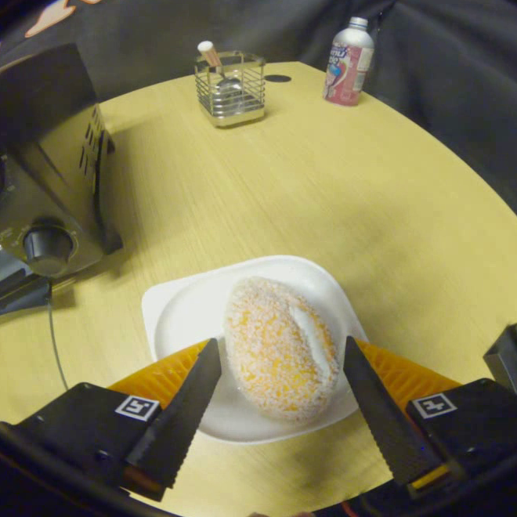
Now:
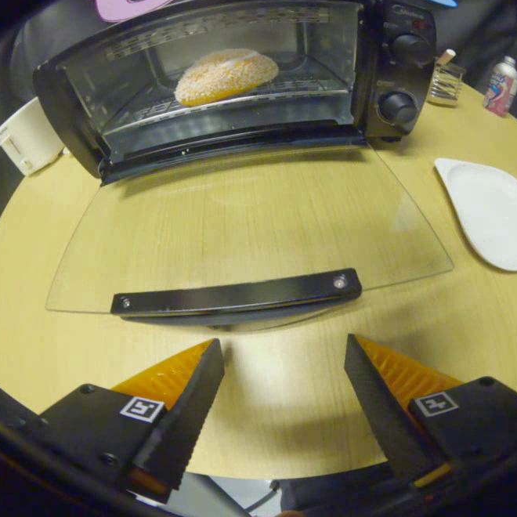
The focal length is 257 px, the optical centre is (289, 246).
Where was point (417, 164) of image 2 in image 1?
[127, 287]
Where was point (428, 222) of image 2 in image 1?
hidden
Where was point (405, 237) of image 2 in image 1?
hidden
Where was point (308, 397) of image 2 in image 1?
out of view
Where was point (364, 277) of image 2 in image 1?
hidden
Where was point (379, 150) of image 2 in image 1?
[88, 276]
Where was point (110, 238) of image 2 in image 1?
out of view
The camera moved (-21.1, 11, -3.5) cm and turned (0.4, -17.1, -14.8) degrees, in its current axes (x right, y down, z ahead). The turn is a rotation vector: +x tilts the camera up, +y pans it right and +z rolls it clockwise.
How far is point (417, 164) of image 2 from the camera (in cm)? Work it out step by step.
In image 1: (127, 287)
Lens distortion: too large to triangulate
Depth by eye: about 23.4 cm
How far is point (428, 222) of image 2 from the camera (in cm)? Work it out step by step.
In image 1: hidden, so can't triangulate
Depth by eye: about 19.6 cm
